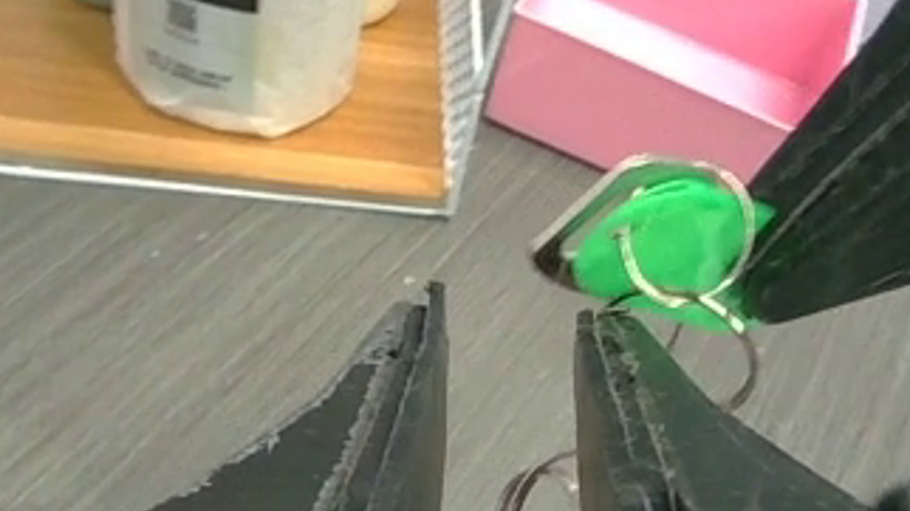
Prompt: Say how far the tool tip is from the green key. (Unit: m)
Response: 0.025 m

